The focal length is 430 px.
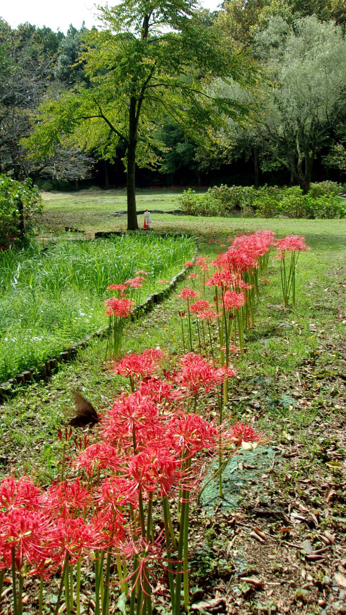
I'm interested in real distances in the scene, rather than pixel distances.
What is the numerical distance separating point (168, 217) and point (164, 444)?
55.9ft

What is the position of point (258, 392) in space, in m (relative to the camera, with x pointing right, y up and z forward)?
(0.62, -0.61, 3.09)

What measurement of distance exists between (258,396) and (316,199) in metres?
15.2

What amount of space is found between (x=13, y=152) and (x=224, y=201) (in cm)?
986

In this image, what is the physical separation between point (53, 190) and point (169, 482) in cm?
3836

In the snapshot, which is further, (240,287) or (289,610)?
(240,287)

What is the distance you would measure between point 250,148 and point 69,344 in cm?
2466

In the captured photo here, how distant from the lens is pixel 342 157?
24.4m

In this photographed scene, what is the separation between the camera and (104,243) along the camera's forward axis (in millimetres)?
8203

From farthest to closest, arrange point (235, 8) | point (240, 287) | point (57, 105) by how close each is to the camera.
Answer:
point (235, 8), point (57, 105), point (240, 287)

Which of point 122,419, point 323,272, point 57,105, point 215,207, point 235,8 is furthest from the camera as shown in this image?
point 235,8

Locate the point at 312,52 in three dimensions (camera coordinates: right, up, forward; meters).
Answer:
(6.24, 11.44, 19.19)

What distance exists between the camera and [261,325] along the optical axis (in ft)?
14.4

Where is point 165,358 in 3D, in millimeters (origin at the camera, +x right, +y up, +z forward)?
(-32, -205, 1727)

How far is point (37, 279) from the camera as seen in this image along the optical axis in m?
5.73

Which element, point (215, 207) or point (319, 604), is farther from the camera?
point (215, 207)

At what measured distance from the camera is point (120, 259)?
259 inches

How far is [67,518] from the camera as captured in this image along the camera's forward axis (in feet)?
3.14

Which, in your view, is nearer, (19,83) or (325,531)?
(325,531)

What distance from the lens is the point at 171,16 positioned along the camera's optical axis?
1119 cm

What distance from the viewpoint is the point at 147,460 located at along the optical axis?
919 millimetres

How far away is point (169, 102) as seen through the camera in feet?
42.3

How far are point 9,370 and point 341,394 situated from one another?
2.59 metres
